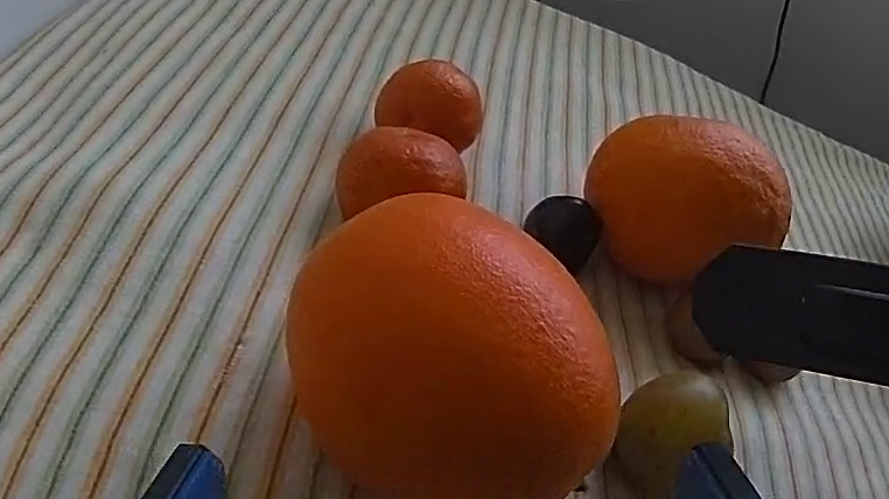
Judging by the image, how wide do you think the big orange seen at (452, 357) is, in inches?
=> The physical width of the big orange seen at (452, 357) comes out to 2.8 in.
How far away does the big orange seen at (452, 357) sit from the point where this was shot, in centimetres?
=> The big orange seen at (452, 357) lies at roughly 12.9 cm from the camera.
